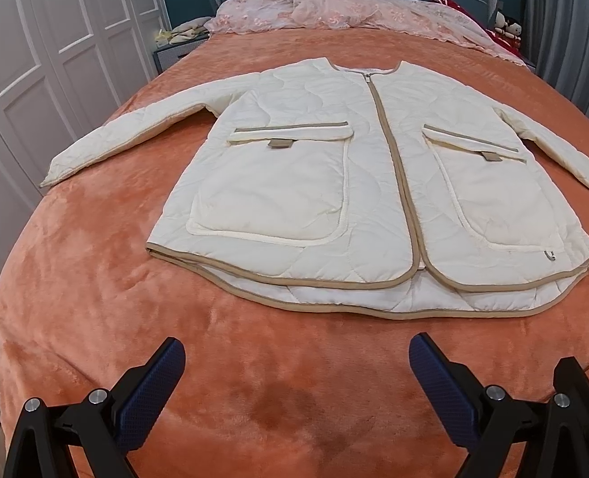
estimated depth of the orange plush bedspread at x=116, y=323 ... 20.5cm
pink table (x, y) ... Pink table not visible
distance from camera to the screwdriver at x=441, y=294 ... Not in this picture
